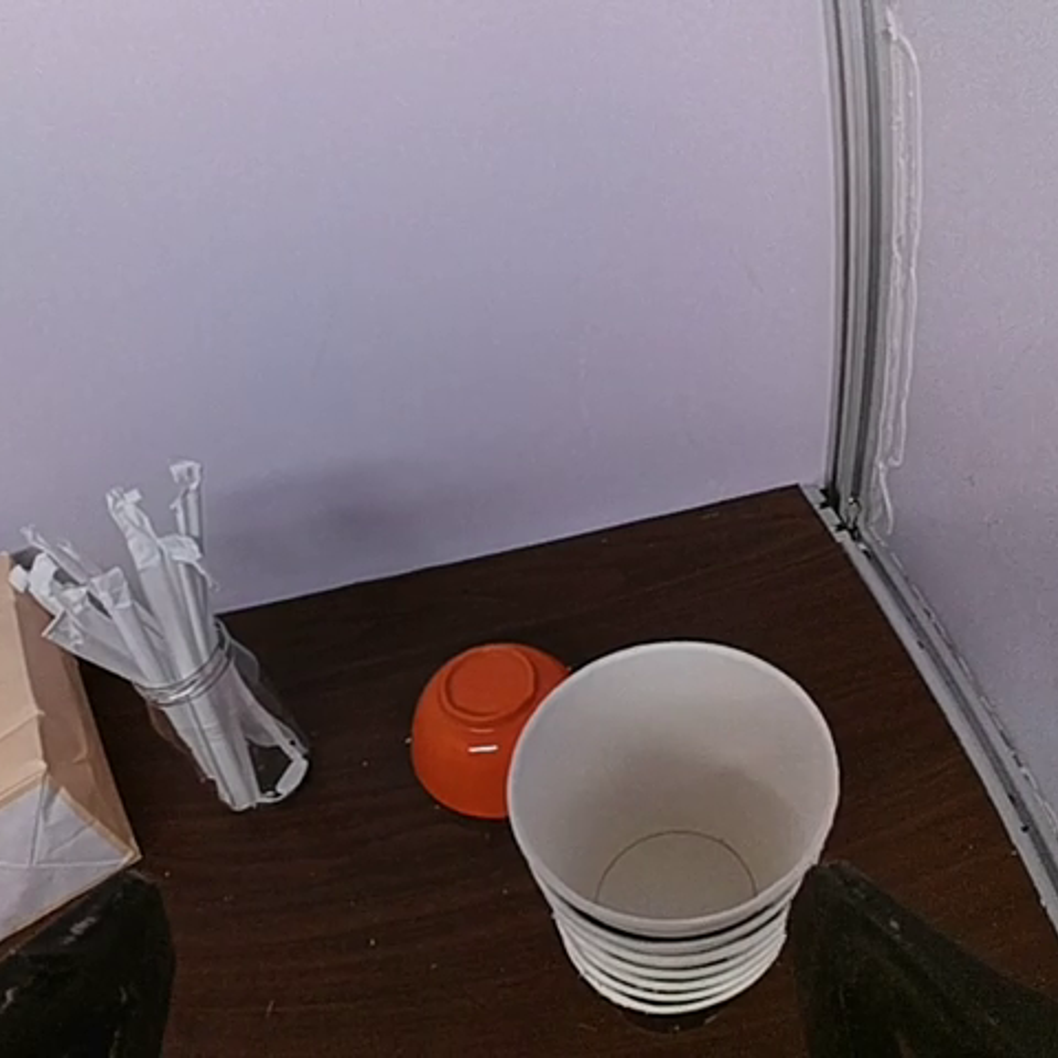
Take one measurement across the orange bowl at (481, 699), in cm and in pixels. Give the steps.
Real span ~ 10.1 cm
Edge pixels: (443, 803), (511, 645)
Apparent span = sqrt((511 - 443)**2 + (803 - 645)**2) = 172 px
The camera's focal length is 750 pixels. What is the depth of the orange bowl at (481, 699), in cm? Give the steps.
Depth = focal length * real span / apparent span = 750 * 10.1 / 172 = 44.0 cm
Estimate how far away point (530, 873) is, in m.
0.38
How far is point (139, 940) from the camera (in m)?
0.08
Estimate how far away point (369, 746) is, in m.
0.47
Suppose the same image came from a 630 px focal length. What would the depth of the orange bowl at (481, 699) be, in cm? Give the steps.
Depth = focal length * real span / apparent span = 630 * 10.1 / 172 = 37.0 cm
